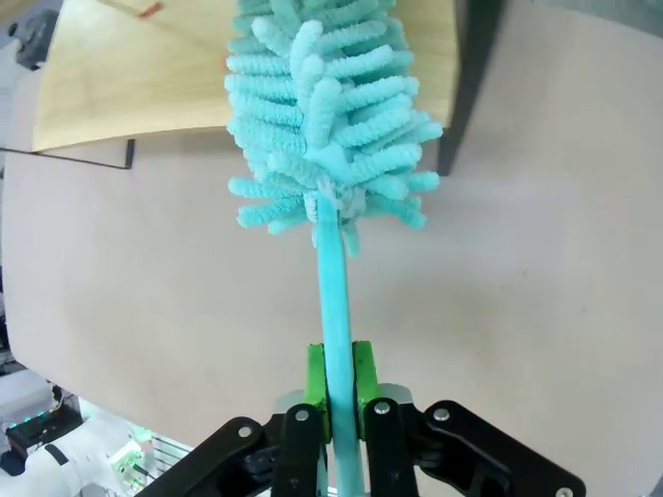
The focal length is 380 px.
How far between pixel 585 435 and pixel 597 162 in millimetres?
310

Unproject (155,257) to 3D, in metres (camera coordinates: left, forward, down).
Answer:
(0.226, 0.446, 0.002)

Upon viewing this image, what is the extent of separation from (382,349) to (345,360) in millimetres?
278

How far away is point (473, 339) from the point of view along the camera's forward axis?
359 millimetres

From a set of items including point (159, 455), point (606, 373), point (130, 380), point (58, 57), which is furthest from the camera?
point (159, 455)

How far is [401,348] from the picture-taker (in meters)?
0.38

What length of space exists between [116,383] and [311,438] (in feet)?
1.75

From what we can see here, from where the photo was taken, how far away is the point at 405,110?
0.370ft

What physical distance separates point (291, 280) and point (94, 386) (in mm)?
408

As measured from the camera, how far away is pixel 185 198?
0.43 metres

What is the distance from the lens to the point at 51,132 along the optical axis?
28.2 centimetres

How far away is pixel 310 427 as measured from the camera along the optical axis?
0.318 ft

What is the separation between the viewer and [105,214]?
0.47 meters

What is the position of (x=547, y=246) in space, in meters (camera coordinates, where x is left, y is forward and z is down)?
(-0.217, 0.333, -0.009)

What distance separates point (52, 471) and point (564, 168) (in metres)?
0.89

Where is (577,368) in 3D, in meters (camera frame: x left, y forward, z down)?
(-0.266, 0.331, 0.122)

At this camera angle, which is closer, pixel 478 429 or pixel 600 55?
pixel 478 429

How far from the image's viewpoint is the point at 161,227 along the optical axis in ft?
1.45

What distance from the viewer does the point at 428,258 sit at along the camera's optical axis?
365mm

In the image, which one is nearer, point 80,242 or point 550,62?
point 550,62

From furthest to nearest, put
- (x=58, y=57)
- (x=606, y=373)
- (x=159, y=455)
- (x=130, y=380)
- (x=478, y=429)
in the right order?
(x=159, y=455) > (x=130, y=380) > (x=606, y=373) > (x=58, y=57) > (x=478, y=429)

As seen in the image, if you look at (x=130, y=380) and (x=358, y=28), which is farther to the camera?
(x=130, y=380)

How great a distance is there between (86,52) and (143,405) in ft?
1.54
